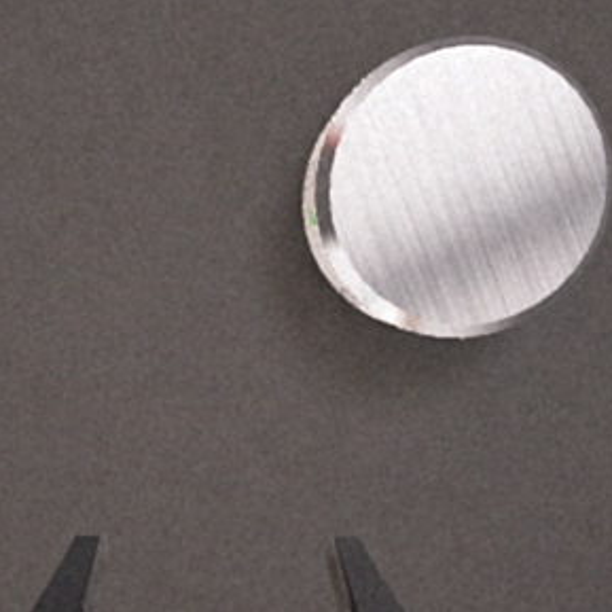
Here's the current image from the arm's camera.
(1) How far into the scene is pixel <574, 424>, counting from the camera (cm)? Tell me briefly.
Solution: From the lens, pixel <574, 424> is about 24.6 cm away.
(2) How far into the scene is pixel <295, 536>, counting from the camera (cm)? Tell me briefly.
Solution: From the lens, pixel <295, 536> is about 23.7 cm away.
(3) How far into the scene is the can at <460, 187>, counting from the camera (cm)? Tell me briefly.
Solution: From the lens, the can at <460, 187> is about 20.0 cm away.
(4) How far into the scene is pixel <532, 325>, counting from the camera (cm)? Tell me briefly.
Solution: From the lens, pixel <532, 325> is about 24.2 cm away.
